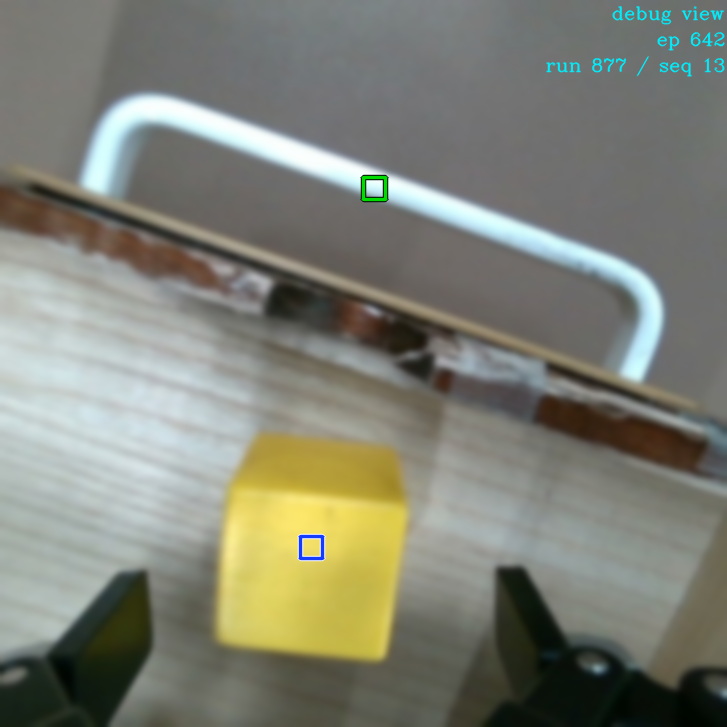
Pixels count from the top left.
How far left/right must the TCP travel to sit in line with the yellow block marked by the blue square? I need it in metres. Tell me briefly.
From here, 0.003 meters to the left.
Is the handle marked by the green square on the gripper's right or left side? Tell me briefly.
Confirmed: right.
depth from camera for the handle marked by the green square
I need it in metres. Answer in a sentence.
It's roughly 0.156 meters from the lens.
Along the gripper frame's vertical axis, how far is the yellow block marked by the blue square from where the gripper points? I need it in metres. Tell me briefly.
0.013 meters up.
